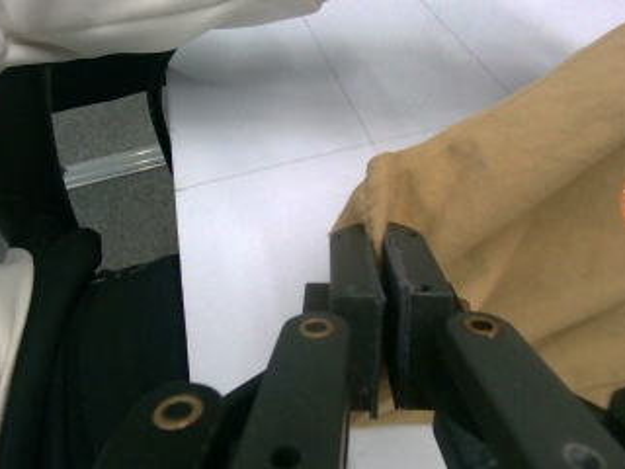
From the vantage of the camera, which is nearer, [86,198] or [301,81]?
[301,81]

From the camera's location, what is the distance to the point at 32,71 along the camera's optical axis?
0.834ft

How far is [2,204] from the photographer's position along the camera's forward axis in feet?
1.040

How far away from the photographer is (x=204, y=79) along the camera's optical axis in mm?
286

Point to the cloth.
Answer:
(553,243)

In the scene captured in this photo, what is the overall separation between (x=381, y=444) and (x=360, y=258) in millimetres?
85

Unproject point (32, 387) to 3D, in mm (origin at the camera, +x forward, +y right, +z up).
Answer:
(228, -146, -80)

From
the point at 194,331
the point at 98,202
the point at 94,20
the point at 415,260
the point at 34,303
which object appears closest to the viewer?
the point at 415,260

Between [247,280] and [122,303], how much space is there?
0.130m

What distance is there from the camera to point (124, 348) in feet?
0.834

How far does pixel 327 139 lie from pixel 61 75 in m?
1.092

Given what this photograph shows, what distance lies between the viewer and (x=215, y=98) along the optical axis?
10.72 inches

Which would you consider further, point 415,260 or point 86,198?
point 86,198

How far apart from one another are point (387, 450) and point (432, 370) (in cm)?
8.2

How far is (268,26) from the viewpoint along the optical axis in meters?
0.322

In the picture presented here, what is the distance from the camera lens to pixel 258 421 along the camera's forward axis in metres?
0.051

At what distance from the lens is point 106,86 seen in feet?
3.722

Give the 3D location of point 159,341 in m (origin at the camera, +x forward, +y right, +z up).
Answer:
(0.256, -0.091, -0.063)
